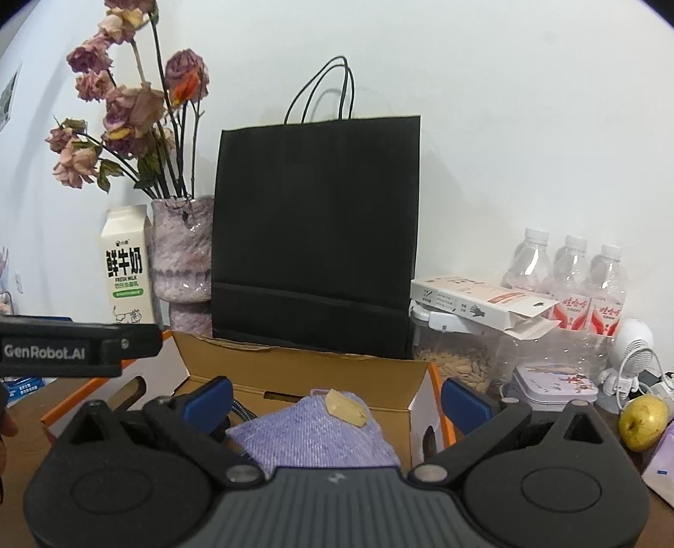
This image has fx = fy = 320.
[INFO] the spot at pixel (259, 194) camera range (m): 0.360
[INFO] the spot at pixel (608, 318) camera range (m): 0.306
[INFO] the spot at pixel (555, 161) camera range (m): 0.344
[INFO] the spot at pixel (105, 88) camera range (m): 0.340
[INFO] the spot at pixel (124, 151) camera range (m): 0.318
